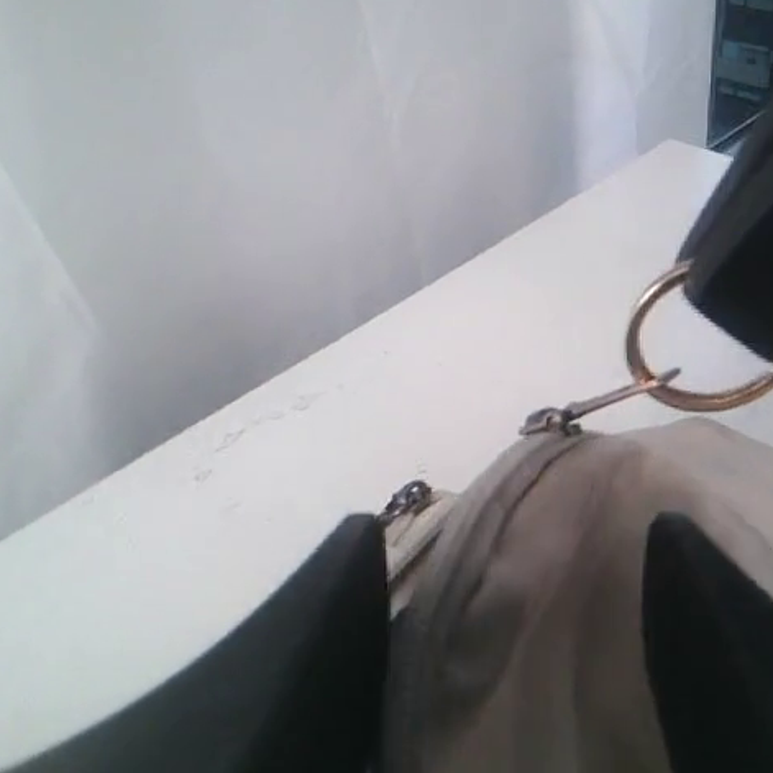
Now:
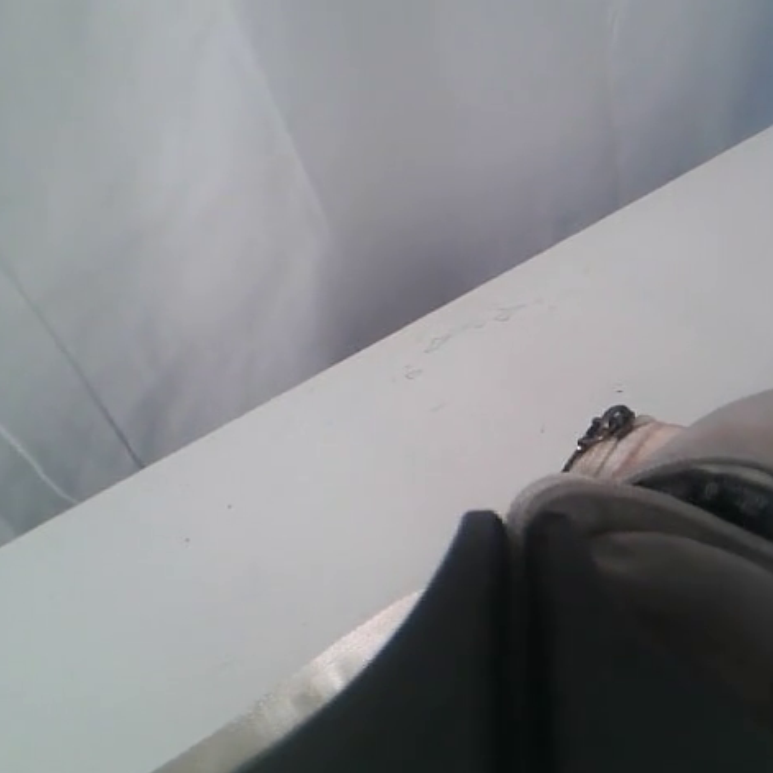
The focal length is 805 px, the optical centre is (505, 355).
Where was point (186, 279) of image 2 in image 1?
out of view
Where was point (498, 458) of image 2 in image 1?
[295, 557]
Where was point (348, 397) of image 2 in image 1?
[129, 507]
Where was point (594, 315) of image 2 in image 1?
[396, 397]
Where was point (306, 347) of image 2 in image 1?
[82, 454]
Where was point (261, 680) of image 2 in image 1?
out of view
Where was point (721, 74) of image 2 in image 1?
[507, 160]
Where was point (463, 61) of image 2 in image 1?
[242, 151]
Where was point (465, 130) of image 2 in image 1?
[250, 218]
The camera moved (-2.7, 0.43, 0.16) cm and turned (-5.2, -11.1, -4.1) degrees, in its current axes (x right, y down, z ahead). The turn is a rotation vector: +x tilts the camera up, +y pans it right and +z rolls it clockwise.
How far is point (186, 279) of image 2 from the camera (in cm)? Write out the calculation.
In image 1: out of view, so can't triangulate
Depth by eye ~ 47.6 cm
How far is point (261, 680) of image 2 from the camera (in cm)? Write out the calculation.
In image 1: out of view, so can't triangulate
Depth by eye ~ 36.5 cm
